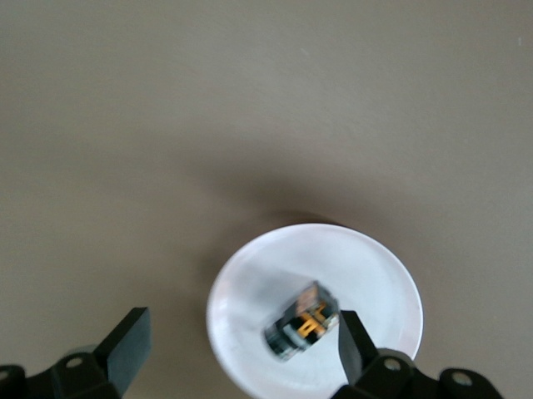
Is the switch seen at [304, 330] too wide for the robot's fingers, which open to 2cm? Answer in JSON. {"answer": true}
Which vertical direction in the frame gets the switch seen at [304, 330] over to the plate seen at [366, 270]? Answer in JSON. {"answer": "up"}
Assuming the camera doesn't move, which way should the plate seen at [366, 270] be pushed sideways so it sits in the horizontal centre of the image? Answer in JSON. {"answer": "left"}
